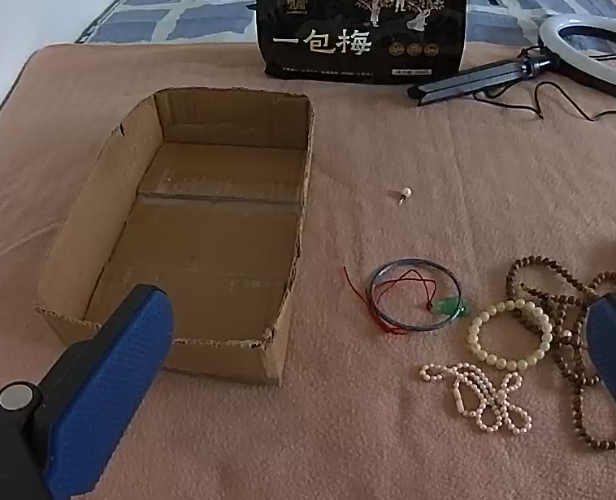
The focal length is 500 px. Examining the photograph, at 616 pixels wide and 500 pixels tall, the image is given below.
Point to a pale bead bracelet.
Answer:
[510,329]

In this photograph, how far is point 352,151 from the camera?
48.7 centimetres

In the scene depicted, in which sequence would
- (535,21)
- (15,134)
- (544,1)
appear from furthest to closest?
(544,1)
(535,21)
(15,134)

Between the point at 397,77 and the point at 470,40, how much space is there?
0.198 meters

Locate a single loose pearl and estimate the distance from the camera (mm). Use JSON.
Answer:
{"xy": [405, 194], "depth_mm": 442}

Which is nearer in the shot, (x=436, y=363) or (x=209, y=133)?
(x=436, y=363)

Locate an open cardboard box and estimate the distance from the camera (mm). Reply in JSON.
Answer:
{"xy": [194, 230], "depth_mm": 418}

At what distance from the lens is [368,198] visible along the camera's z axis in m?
0.444

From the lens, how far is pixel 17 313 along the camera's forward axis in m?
0.366

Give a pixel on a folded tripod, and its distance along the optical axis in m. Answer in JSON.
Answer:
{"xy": [484, 76], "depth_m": 0.533}

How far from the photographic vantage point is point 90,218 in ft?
1.240

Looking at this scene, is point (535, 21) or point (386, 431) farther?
point (535, 21)

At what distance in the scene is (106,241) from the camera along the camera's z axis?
39.9 cm

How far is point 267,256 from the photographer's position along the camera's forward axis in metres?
0.398

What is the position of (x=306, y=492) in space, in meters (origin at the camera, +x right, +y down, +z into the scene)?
(-0.005, 0.152, 0.287)

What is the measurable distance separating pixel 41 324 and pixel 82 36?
55.8cm

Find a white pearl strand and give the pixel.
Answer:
(480, 397)

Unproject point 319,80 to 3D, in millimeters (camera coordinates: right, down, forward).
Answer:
(12, -201, 574)

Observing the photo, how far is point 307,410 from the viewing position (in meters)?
0.322

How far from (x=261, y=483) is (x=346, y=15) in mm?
464

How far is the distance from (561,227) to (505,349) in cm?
14.1

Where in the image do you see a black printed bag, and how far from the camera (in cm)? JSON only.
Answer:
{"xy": [364, 19], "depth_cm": 50.8}

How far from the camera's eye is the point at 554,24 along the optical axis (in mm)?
636
